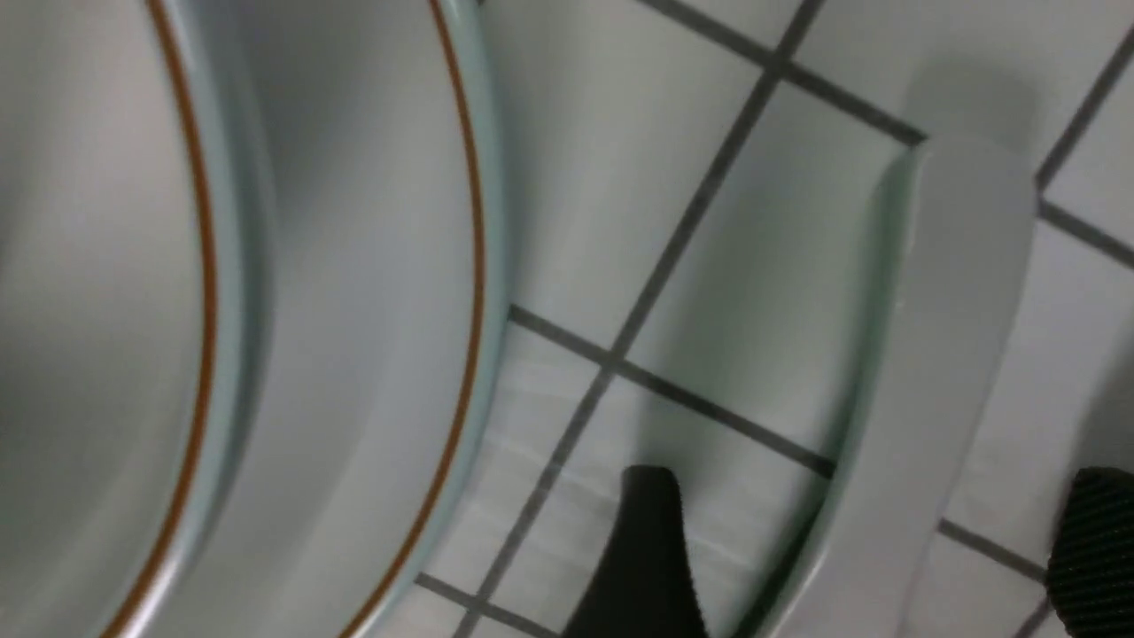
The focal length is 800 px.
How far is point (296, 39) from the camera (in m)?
0.10
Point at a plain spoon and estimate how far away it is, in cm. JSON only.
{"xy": [948, 336], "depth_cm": 10.7}
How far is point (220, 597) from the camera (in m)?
0.12
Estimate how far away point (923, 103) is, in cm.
10.1
